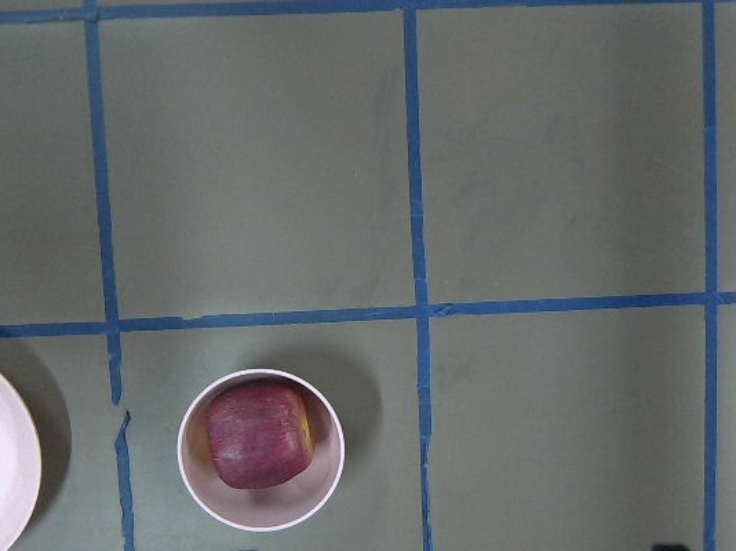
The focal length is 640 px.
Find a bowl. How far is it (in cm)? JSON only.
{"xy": [273, 508], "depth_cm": 48.4}
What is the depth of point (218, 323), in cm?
50.5
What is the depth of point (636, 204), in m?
0.510
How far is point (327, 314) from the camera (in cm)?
50.9
